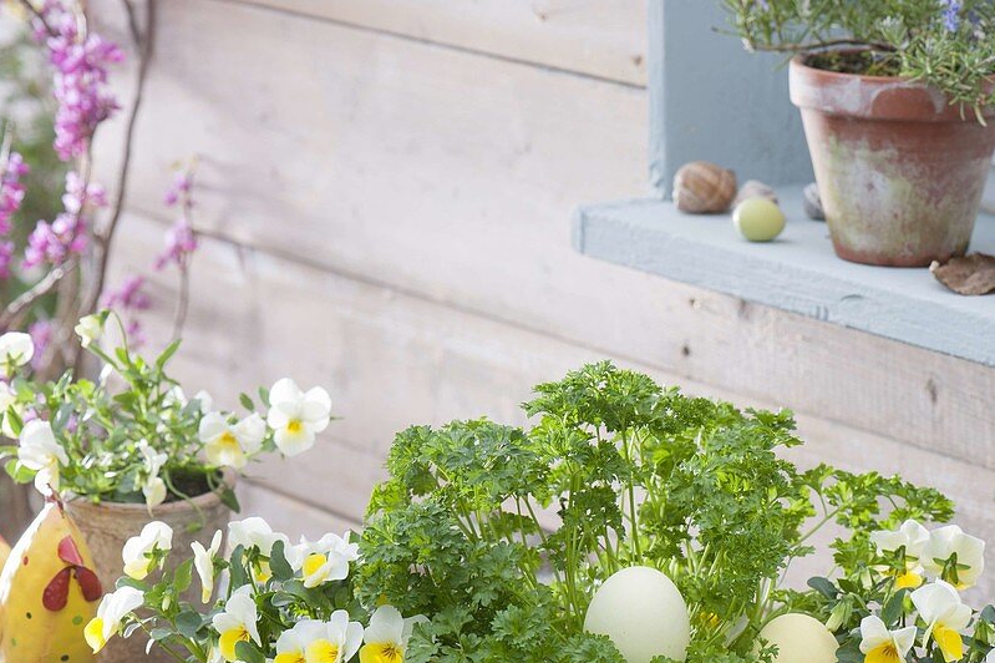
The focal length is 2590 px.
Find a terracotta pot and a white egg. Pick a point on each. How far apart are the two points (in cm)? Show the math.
Terracotta pot: at (895, 162), depth ≈ 126.6 cm
White egg: at (641, 615), depth ≈ 115.9 cm
Offset across the image ≈ 24.9 cm
Depth offset = 126.6 - 115.9 = 10.7 cm
Straight-line distance = sqrt(offset across the image^2 + depth offset^2) = sqrt(24.9^2 + 10.7^2) = 27.1 cm
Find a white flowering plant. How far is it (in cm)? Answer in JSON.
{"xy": [135, 424], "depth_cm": 135.5}
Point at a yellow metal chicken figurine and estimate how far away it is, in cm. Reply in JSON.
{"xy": [39, 608], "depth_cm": 125.0}
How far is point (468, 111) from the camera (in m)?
1.612
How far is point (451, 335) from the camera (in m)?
1.683
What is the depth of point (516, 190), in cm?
160.0
